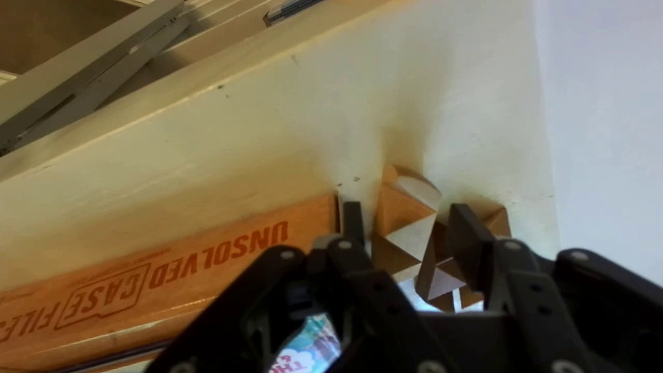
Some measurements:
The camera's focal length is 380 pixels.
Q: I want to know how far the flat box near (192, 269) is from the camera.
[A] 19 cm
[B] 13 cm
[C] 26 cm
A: A
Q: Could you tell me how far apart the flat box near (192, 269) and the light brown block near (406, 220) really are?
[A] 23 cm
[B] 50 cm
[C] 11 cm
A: C
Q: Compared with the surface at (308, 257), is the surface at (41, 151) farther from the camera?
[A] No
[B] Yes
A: B
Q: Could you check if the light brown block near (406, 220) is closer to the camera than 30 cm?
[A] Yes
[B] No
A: A
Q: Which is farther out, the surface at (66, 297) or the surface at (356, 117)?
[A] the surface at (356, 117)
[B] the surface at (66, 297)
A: B
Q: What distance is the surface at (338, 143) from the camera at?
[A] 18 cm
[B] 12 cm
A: A
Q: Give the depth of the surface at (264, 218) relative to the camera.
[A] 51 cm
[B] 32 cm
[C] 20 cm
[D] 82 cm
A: C
